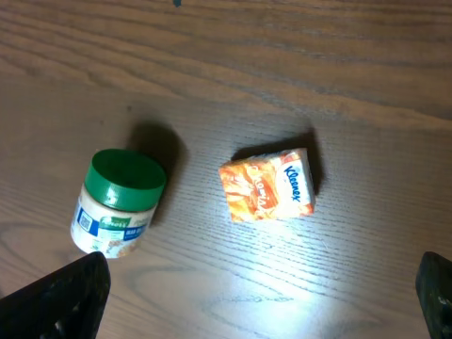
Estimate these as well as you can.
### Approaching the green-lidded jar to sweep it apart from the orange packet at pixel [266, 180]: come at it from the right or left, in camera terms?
Right

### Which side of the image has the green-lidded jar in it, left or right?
Left

